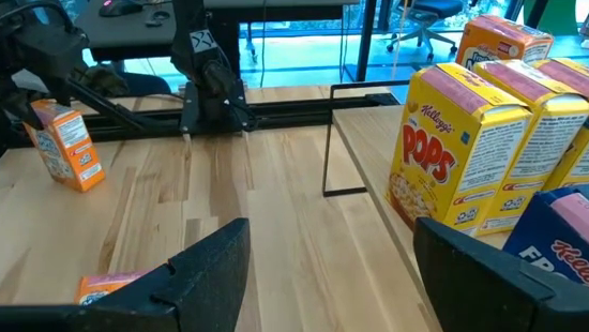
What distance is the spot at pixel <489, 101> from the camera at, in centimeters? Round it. 20cm
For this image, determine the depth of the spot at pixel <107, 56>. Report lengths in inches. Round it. 36in
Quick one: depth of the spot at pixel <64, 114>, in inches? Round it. 19in
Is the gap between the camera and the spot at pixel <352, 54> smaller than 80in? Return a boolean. false
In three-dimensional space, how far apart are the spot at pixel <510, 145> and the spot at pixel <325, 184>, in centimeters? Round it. 34cm
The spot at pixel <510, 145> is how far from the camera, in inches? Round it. 8in
